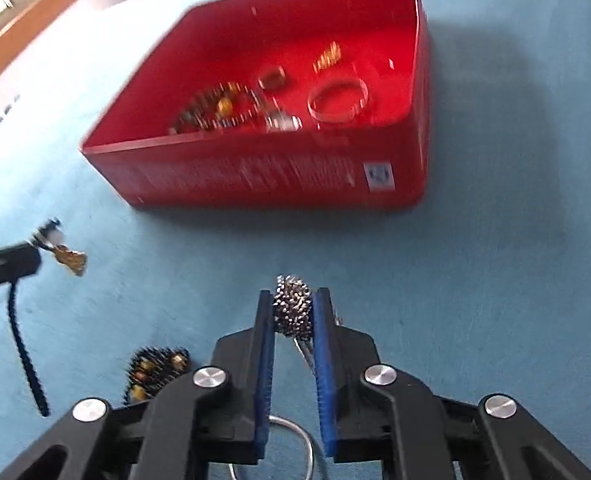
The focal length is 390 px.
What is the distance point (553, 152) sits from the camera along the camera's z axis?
0.21m

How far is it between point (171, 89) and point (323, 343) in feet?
1.14

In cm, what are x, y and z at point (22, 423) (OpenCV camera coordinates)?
(-21.6, 15.4, 23.3)

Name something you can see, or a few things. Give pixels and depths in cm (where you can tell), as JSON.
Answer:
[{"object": "dark bead string", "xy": [156, 369]}, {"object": "silver ring", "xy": [286, 468]}, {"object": "silver chain", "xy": [293, 309]}, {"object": "red box", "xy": [267, 175], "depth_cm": 23.1}]

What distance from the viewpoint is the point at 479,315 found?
0.18m

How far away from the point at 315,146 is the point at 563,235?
0.15 meters

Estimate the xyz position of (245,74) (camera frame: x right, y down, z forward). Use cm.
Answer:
(-5.0, -16.5, 36.7)

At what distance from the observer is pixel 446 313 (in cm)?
18.8

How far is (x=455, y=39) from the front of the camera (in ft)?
0.96

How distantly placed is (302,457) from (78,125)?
478mm

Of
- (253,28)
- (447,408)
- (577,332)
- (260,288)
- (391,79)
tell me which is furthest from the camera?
(253,28)

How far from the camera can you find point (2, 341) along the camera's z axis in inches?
11.30

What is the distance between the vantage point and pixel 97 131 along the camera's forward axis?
286 mm

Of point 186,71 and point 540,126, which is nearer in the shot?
point 540,126

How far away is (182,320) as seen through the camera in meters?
0.24

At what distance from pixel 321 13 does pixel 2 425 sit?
0.49m

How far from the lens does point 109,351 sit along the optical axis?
0.801 ft
